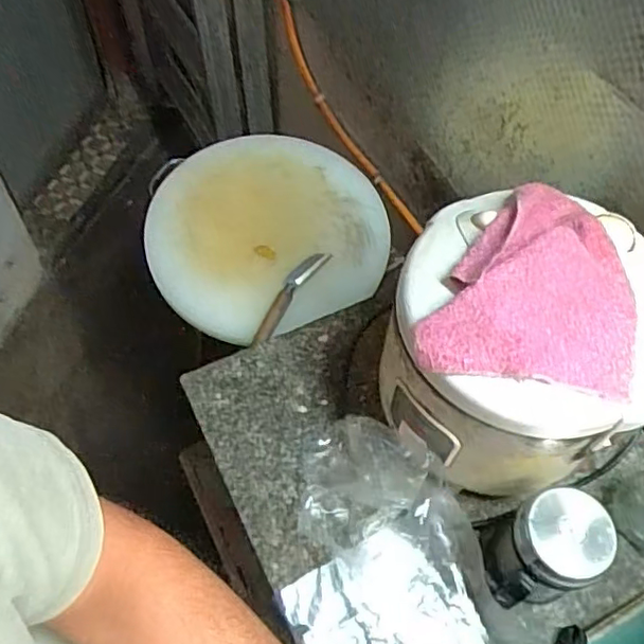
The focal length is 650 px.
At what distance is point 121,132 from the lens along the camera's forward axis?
2.001 meters

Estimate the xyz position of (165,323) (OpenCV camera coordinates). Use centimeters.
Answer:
(-46.7, 0.5, 193.3)

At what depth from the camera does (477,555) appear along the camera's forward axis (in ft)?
2.248

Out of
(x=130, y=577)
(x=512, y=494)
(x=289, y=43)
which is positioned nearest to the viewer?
(x=130, y=577)

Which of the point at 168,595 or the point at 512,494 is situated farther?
the point at 512,494

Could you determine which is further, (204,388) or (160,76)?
(160,76)

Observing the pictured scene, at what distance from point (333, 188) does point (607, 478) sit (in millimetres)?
590

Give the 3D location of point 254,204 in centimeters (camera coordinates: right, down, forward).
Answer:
(-10.5, -18.3, 101.3)

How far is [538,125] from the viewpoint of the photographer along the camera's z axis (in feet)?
2.519

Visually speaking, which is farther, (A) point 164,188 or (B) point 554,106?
(A) point 164,188

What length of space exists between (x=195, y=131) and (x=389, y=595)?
62.59 inches

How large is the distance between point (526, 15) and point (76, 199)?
1473 mm

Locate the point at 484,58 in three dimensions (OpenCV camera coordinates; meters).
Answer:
(0.208, -0.337, 0.827)

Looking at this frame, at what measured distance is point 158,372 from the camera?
1.894 metres

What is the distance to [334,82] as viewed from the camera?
48.58 inches

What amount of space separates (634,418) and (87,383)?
1.546 m

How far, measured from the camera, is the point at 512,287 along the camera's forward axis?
1.766ft

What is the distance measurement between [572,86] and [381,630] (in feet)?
1.983

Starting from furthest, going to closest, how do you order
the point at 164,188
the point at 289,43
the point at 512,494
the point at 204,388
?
the point at 289,43 > the point at 164,188 > the point at 204,388 > the point at 512,494

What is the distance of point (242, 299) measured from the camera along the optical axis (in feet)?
3.148

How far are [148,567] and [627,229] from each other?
509 mm

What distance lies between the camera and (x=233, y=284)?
964 mm

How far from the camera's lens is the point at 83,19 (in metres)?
1.962
